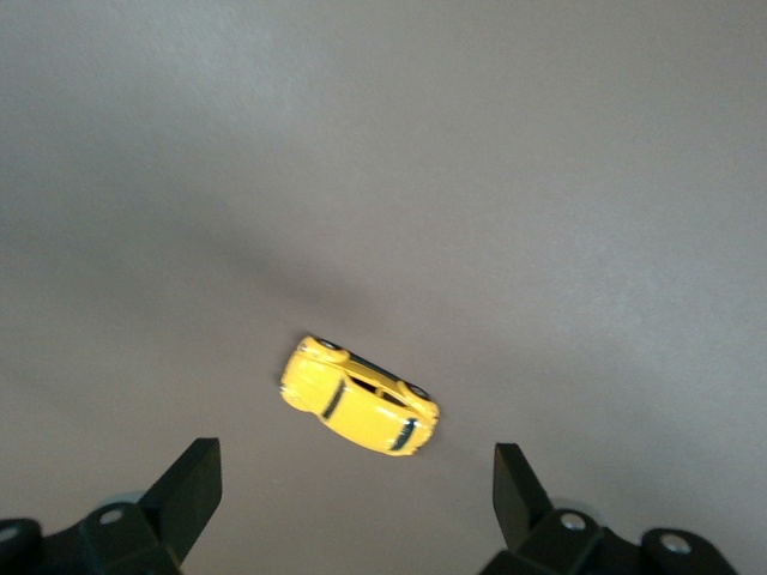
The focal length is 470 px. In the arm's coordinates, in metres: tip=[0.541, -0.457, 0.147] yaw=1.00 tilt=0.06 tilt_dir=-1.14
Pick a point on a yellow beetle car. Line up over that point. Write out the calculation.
Yellow beetle car: pixel (376, 410)
Going straight down, the gripper lands at: (379, 353)
Offset right in the picture ~ 0.000 m
Offset up in the picture ~ -0.027 m
Picture right, in the arm's axes = (cos(yaw), sin(yaw)) = (cos(1.00), sin(1.00)) = (0.540, 0.841)
Picture up, in the arm's axes = (-sin(yaw), cos(yaw)) = (-0.841, 0.540)
Move = offset right * picture right + offset up * picture up = 0.000 * (0.540, 0.841) + (-0.027) * (-0.841, 0.540) = (0.023, -0.015) m
Goal = tip + move = (0.541, -0.457) + (0.023, -0.015) = (0.564, -0.472) m
Length of the move = sqrt(0.023**2 + (-0.015)**2) = 0.027 m
Already lined up (within 0.02 m)? 0.027 >= 0.02, so no
